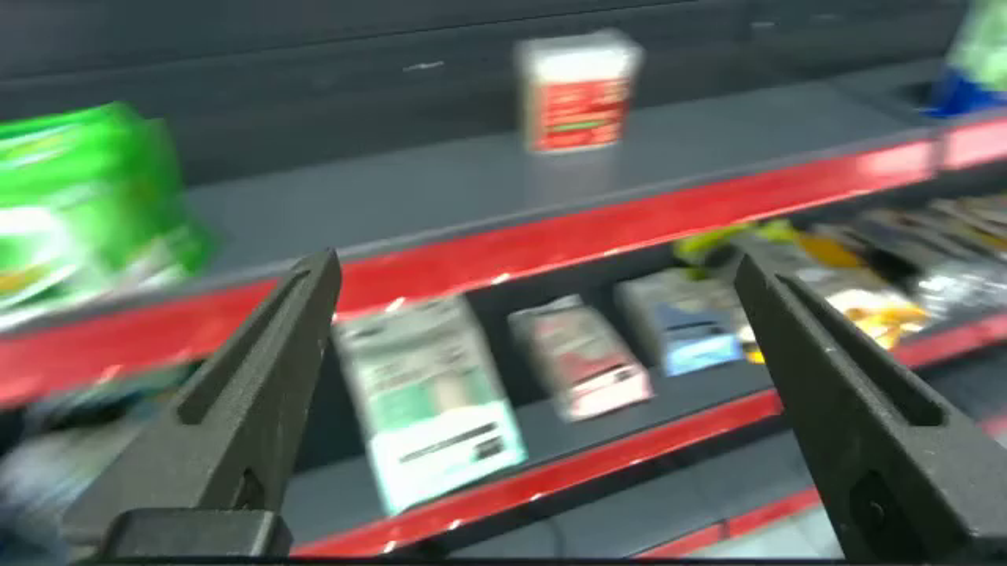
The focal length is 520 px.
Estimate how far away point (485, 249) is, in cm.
39.2
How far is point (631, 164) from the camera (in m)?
0.44
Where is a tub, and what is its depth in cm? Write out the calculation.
Position in the image: (575, 90)
Opposite edges: (577, 36), (588, 148)
Size in the image = √((588 − 577)² + (148 − 36)²) = 113 px
Physical size ≈ 9.5 cm
Distance from the camera = focal length × physical size / size in the image = 520 × 9.5 / 113 = 43.7 cm
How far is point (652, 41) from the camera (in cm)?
66.3
